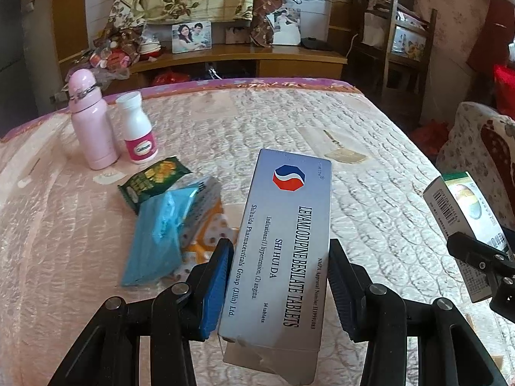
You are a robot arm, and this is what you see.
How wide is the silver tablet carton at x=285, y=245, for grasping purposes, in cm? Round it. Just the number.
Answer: 4
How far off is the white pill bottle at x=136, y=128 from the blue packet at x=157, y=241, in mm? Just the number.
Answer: 194
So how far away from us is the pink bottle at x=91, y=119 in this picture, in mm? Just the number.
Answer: 251
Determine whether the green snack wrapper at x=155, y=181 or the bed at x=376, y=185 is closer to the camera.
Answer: green snack wrapper
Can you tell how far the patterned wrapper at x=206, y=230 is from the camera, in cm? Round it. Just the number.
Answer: 19
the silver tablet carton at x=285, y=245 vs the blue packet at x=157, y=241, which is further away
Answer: blue packet
